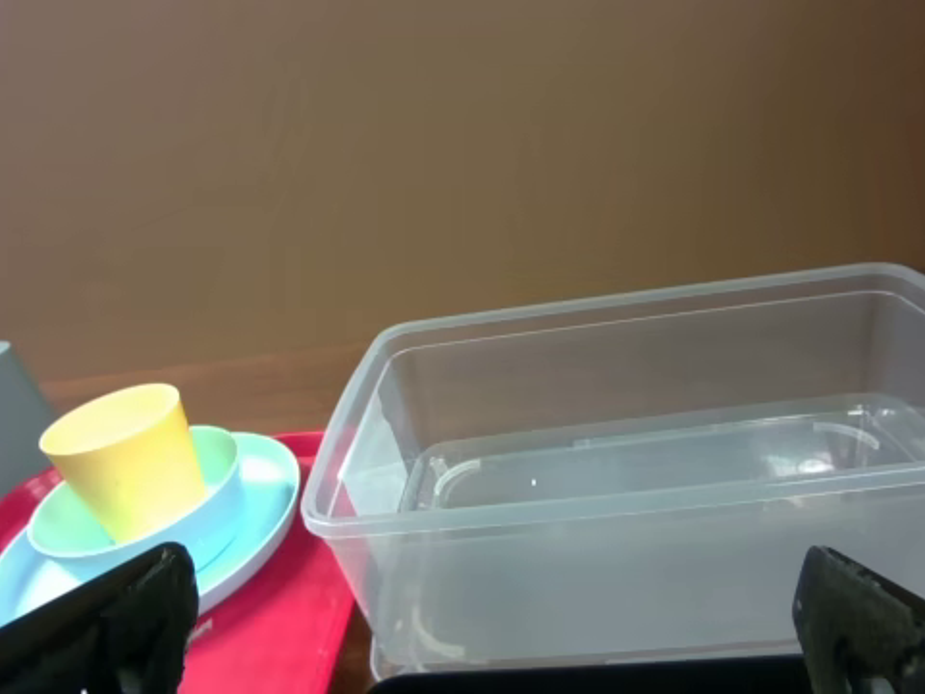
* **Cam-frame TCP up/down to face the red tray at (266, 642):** down
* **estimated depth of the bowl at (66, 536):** 35.1 cm
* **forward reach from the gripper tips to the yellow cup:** 20.9 cm
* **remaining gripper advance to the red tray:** 14.8 cm
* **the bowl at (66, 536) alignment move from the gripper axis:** left: 24.4 cm and down: 17.3 cm
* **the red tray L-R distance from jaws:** left: 11.5 cm
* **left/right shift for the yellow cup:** left: 20.4 cm
